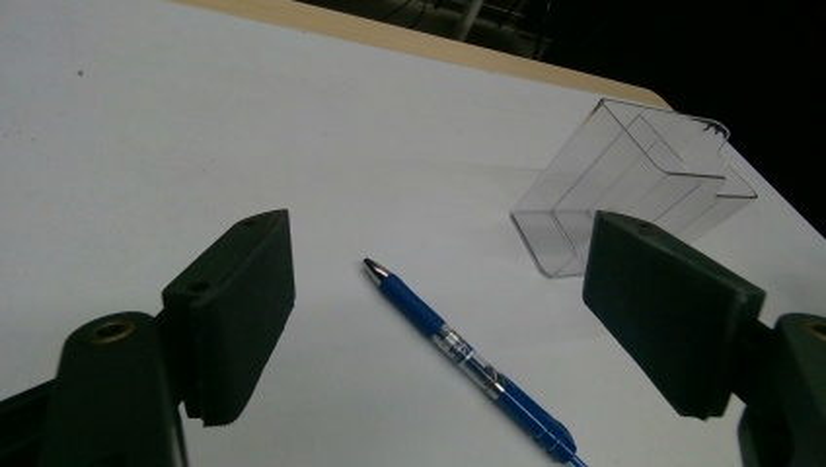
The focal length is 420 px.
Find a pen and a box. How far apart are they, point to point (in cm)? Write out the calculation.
Pen: pixel (468, 357), depth ≈ 21.2 cm
Box: pixel (632, 183), depth ≈ 23.2 cm
Gap in the image plane ≈ 12.9 cm
Depth gap = 23.2 - 21.2 = 2.0 cm
Total distance = sqrt(gap in the image plane^2 + depth gap^2) = sqrt(12.9^2 + 2.0^2) = 13.1 cm
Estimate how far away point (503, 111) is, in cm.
40.5
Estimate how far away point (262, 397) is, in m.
0.175
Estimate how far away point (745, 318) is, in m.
0.071
